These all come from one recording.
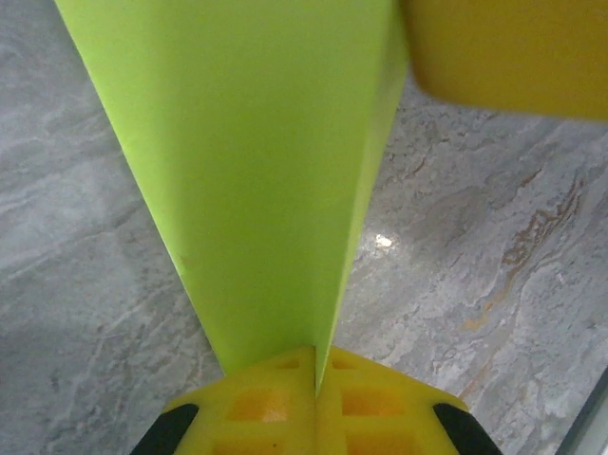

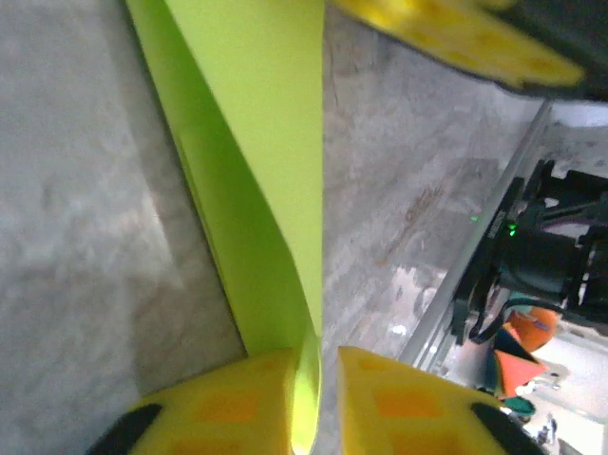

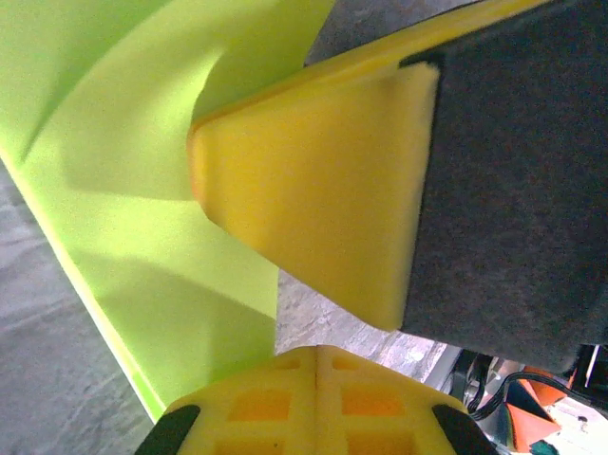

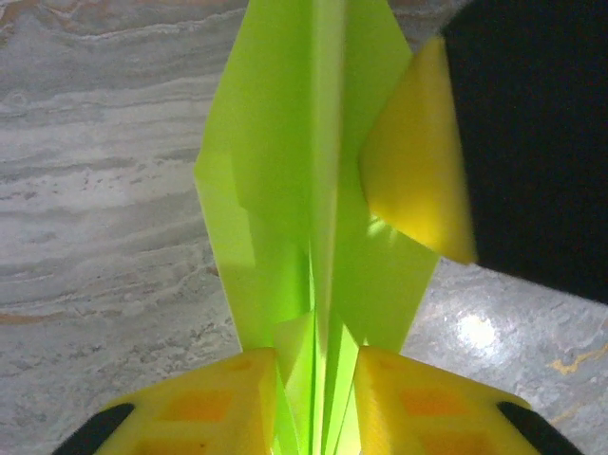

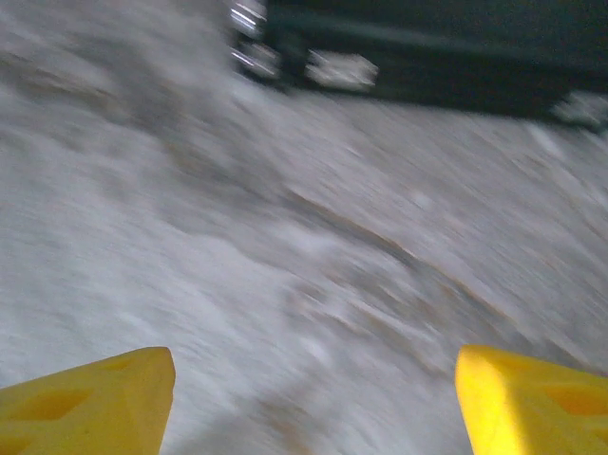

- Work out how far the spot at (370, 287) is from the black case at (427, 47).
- approximately 5.6 inches
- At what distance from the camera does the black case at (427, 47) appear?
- approximately 8.3 inches
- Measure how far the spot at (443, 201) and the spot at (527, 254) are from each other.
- approximately 2.6 inches
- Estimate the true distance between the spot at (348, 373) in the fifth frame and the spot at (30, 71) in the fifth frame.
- approximately 10.4 inches
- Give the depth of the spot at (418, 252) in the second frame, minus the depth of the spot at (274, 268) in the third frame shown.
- 3.8 inches
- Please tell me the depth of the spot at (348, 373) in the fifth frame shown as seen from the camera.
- approximately 8.1 inches
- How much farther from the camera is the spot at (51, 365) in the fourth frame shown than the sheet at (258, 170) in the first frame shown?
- 1.1 inches
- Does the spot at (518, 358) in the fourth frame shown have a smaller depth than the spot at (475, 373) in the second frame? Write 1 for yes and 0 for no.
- 1
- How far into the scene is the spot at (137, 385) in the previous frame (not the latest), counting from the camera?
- approximately 4.3 inches
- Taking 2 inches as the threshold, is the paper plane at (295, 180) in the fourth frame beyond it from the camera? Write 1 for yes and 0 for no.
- 1
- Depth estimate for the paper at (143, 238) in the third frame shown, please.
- approximately 2.5 inches
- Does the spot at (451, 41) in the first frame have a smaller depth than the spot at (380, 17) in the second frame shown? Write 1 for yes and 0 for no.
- 1
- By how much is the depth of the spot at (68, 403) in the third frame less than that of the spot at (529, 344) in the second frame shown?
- 25.7 inches
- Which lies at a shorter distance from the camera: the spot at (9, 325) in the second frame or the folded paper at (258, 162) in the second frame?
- the spot at (9, 325) in the second frame
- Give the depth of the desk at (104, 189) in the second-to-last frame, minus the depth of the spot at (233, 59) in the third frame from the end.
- 1.5 inches
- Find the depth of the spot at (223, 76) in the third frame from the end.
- approximately 2.6 inches
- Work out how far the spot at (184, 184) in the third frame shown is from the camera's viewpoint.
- approximately 2.6 inches
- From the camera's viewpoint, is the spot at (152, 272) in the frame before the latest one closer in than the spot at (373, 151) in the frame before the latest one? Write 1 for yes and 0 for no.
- 0
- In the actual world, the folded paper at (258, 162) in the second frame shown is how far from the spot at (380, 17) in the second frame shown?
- approximately 1.5 inches
